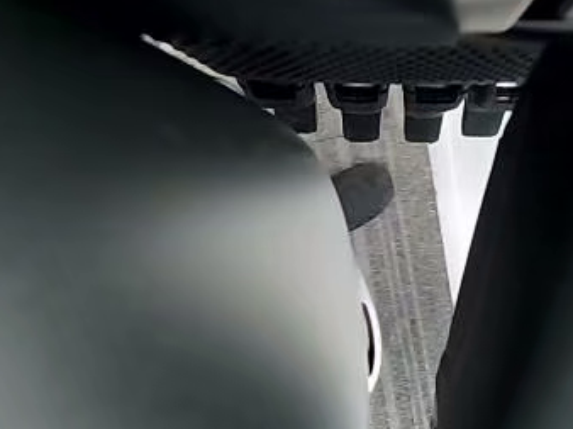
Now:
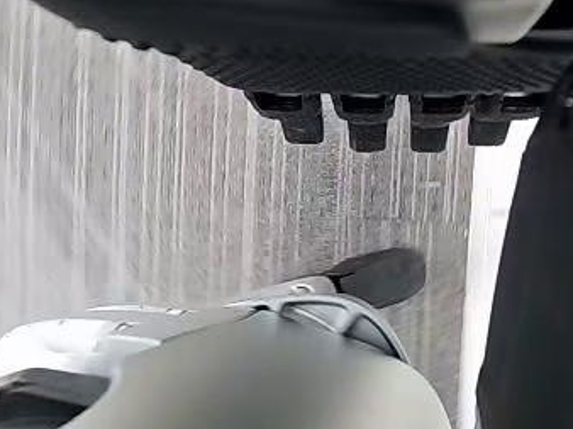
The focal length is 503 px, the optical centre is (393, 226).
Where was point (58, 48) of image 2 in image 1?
out of view
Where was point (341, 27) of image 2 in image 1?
on the gripper
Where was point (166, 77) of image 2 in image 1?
hidden
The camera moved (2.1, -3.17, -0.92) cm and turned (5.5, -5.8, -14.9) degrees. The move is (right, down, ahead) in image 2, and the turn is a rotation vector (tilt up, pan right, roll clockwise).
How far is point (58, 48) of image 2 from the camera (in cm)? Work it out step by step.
Match in image 1: out of view, so can't triangulate
Depth: about 57.4 cm
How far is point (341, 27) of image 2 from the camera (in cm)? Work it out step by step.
Match in image 1: it moves with the camera, so can't triangulate
Depth: about 5.6 cm
